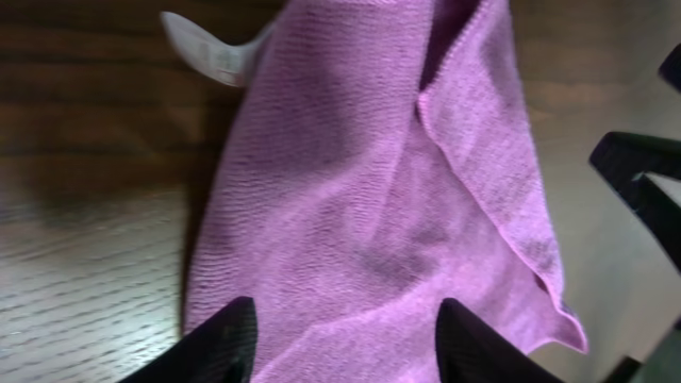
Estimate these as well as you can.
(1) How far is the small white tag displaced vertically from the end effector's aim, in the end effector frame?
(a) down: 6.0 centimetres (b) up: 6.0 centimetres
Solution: b
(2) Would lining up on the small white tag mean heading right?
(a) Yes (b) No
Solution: b
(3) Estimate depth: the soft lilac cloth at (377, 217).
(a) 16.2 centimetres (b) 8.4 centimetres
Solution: a
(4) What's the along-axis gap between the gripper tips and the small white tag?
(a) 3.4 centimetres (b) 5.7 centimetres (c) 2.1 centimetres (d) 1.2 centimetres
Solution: b
